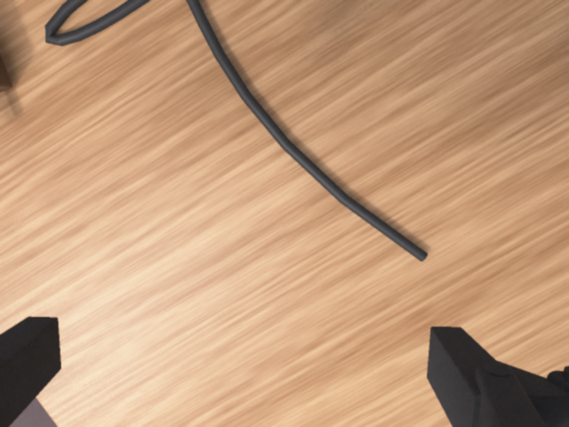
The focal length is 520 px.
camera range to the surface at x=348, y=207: 24 centimetres.
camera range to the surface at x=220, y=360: 26 centimetres.
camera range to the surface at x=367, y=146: 24 centimetres.
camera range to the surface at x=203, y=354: 26 centimetres.
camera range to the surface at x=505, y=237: 25 centimetres.
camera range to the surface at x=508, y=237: 25 centimetres.
